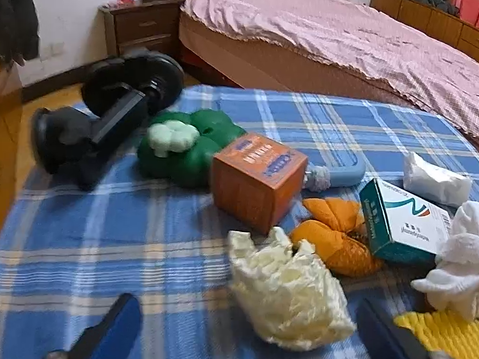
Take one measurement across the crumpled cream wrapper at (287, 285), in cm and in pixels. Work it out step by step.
Real size ~ 4.9 cm
Edges: (236, 302), (330, 271)
Size in pixels = sqrt((330 - 236)**2 + (302 - 271)**2) = 99 px
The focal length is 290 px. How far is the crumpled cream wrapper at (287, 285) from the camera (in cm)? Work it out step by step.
Depth = focal length * real size / size in pixels = 290 * 4.9 / 99 = 14.4 cm
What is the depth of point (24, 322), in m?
0.136
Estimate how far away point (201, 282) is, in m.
0.172
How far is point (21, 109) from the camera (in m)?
1.314
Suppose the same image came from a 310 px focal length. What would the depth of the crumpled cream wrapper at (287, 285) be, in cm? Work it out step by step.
Depth = focal length * real size / size in pixels = 310 * 4.9 / 99 = 15.3 cm
